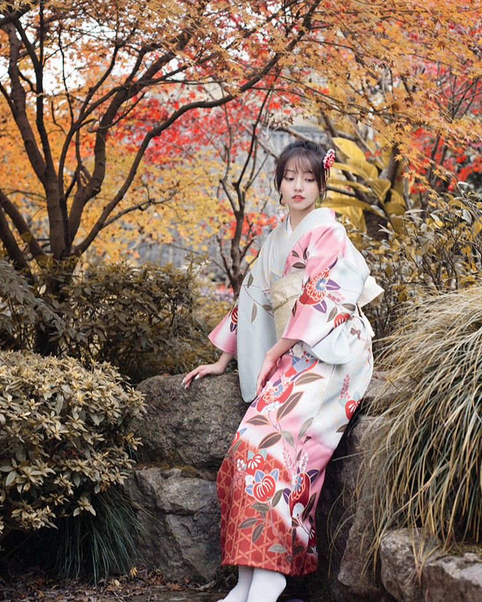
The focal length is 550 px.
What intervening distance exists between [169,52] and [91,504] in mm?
2807

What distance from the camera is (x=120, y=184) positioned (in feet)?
22.0

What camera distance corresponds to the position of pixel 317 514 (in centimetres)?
259

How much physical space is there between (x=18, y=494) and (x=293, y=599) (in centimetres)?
131

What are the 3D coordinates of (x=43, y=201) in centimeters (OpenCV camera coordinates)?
(-247, -125, 691)

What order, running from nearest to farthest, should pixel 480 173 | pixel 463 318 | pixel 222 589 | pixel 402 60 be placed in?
pixel 463 318, pixel 222 589, pixel 402 60, pixel 480 173

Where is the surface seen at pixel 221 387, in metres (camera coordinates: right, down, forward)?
(-0.10, 0.46, 2.95)

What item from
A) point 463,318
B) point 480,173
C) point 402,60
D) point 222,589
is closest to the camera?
point 463,318

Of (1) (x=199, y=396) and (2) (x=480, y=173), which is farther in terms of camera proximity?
(2) (x=480, y=173)

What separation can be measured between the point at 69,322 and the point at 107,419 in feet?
4.42

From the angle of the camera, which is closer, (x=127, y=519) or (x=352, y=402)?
(x=352, y=402)

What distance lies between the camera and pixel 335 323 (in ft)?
7.90

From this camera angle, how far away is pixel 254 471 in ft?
7.26

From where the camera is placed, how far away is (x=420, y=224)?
3584 mm

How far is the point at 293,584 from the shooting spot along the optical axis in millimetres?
2535

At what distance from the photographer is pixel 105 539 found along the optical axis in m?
2.79

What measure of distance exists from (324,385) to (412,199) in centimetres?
695

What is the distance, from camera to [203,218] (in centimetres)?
745

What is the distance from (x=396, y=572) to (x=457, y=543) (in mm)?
213

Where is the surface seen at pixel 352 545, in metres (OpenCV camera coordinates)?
(0.42, 0.91, 2.05)

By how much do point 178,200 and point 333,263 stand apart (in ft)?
14.5

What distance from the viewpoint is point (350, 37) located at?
3.50 m
